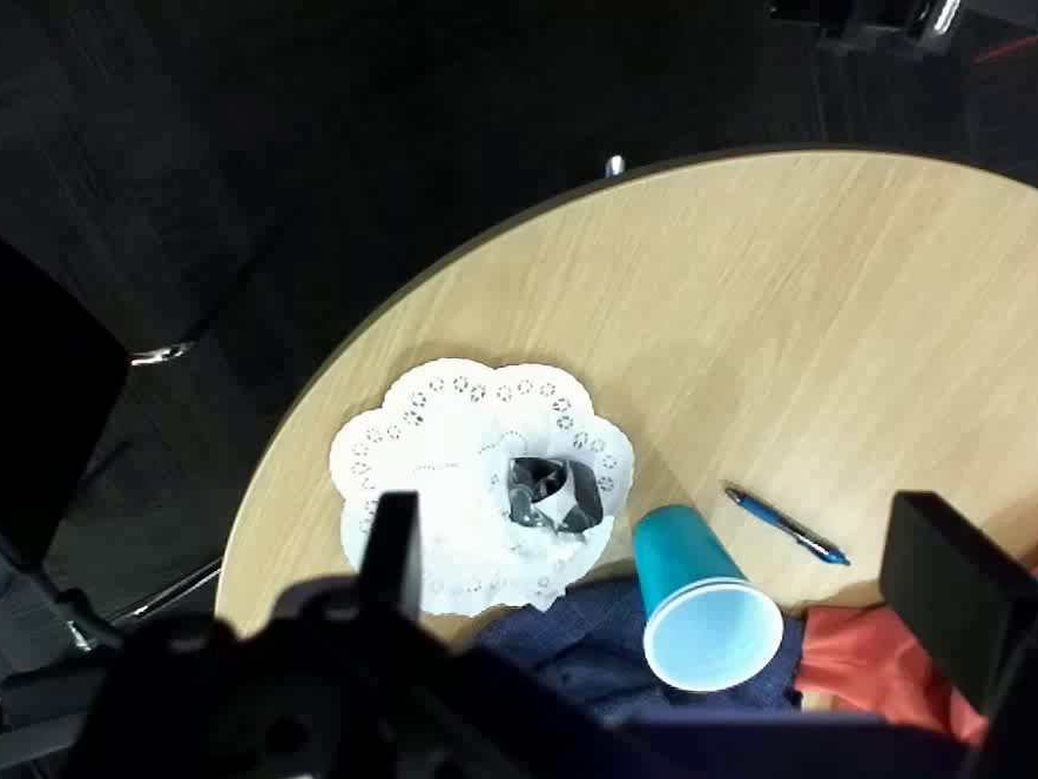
Query: Is the blue cup seen at (713, 632) more than 20 centimeters wide, edge to edge?
[1] No
[2] Yes
Result: 1
Query: What is the length of the blue cup seen at (713, 632) at its widest or tallest, whichever is longer?
[1] 24.0 centimeters
[2] 12.7 centimeters
Result: 2
Query: For this image, determine the depth of the blue cup seen at (713, 632).
[1] 65.4 centimeters
[2] 124.4 centimeters
[3] 450.5 centimeters
[4] 236.7 centimeters
Result: 1
Query: distance from camera to the blue pen seen at (755, 506)?
[1] 28.0 centimeters
[2] 44.1 centimeters
[3] 69.4 centimeters
[4] 17.7 centimeters
Result: 3
